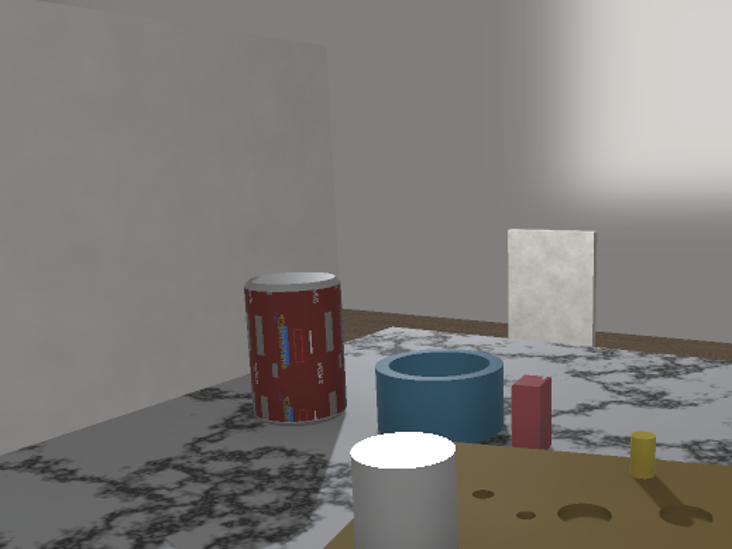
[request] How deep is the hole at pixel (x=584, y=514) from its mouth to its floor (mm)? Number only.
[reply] 4
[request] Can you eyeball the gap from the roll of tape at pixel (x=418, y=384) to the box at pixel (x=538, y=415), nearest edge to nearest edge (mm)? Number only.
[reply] 26
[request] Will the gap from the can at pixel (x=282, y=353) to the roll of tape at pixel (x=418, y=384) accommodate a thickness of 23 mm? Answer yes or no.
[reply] yes
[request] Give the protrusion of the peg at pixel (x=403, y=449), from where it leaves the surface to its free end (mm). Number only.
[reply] 44
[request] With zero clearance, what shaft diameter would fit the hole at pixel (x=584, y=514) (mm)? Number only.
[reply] 25
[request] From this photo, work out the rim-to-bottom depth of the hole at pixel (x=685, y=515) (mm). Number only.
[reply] 3
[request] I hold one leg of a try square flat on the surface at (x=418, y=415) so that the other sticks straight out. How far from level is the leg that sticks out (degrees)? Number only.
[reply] 0
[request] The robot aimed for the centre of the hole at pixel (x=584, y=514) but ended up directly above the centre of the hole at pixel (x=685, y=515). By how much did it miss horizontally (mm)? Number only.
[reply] 46
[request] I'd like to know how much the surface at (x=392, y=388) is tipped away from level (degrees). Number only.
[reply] 90
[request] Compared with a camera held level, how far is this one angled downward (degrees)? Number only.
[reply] 8
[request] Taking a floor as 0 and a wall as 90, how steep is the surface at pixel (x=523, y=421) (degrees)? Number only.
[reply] 90
